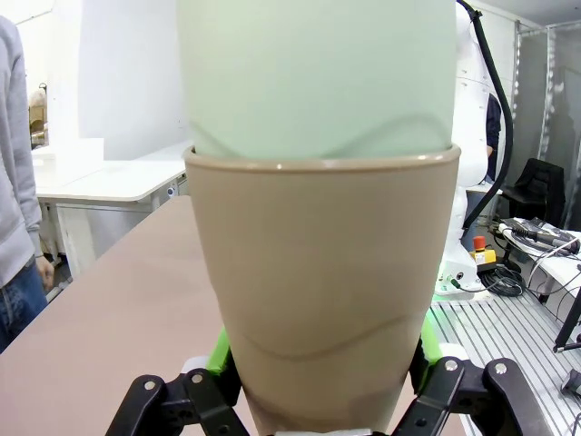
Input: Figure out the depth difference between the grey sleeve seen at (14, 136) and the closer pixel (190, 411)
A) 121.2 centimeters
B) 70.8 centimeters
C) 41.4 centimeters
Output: C
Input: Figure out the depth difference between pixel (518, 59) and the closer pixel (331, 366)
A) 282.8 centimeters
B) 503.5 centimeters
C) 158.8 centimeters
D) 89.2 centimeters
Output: A
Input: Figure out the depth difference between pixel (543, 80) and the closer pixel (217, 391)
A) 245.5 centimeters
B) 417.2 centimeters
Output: A
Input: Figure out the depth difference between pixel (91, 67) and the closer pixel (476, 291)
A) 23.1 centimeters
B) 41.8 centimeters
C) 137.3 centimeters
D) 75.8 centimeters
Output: D
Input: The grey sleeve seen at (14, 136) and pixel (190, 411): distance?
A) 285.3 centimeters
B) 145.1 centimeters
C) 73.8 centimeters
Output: C
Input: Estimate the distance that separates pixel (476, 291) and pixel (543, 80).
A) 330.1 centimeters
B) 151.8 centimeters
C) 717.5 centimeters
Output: A
